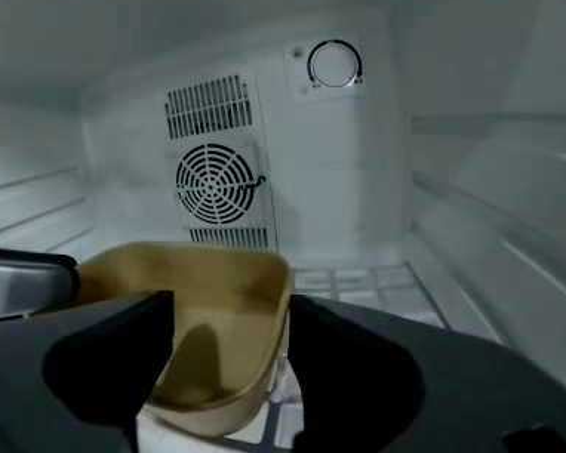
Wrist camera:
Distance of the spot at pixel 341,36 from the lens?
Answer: 0.149 m
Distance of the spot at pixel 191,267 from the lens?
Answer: 0.139 m
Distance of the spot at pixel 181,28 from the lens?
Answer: 0.125 m
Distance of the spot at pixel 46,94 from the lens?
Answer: 0.126 m
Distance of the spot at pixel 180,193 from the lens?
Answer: 0.208 m
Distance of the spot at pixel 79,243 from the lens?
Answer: 0.203 m
